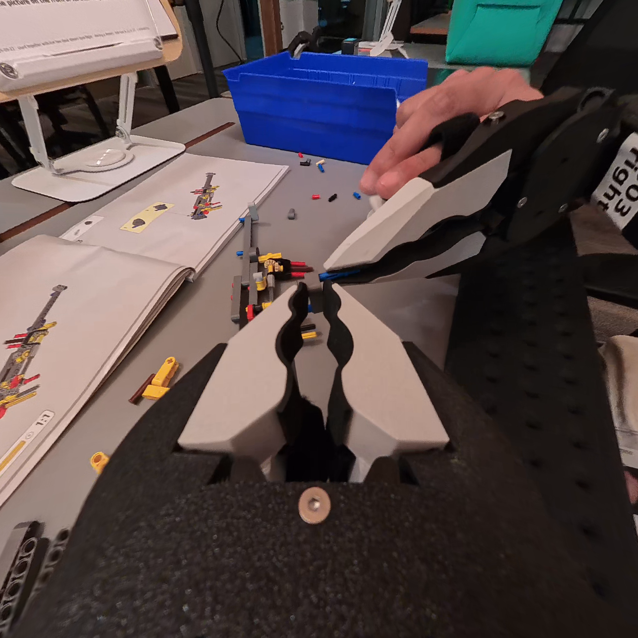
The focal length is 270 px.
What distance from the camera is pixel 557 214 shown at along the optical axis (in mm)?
167

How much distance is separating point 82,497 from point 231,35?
6169 millimetres

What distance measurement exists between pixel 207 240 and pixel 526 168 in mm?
290

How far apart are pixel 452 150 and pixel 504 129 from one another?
0.96 inches

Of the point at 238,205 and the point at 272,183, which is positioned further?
the point at 272,183

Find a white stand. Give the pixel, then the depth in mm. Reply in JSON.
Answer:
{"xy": [100, 165], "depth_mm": 428}

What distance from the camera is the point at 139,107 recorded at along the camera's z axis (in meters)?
2.892

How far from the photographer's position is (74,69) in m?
0.305

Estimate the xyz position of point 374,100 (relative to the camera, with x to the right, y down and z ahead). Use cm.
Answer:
(7.5, -29.6, 36.3)

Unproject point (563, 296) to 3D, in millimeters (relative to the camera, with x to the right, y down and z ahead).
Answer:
(206, -19, 225)

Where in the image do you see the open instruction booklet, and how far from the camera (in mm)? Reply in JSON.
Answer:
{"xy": [103, 276], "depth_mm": 260}

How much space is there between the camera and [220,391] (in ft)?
0.253

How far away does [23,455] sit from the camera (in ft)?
0.563

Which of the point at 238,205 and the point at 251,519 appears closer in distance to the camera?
the point at 251,519

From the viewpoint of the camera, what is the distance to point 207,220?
0.334 meters

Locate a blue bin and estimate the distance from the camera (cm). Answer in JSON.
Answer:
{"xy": [321, 103], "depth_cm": 39.4}

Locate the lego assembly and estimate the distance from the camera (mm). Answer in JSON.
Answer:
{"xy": [257, 279], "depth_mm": 242}

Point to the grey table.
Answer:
[379,310]

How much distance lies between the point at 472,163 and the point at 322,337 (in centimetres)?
15.2

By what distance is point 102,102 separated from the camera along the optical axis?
281.6cm

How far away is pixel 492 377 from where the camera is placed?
0.594 ft

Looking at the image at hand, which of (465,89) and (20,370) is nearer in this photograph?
(465,89)
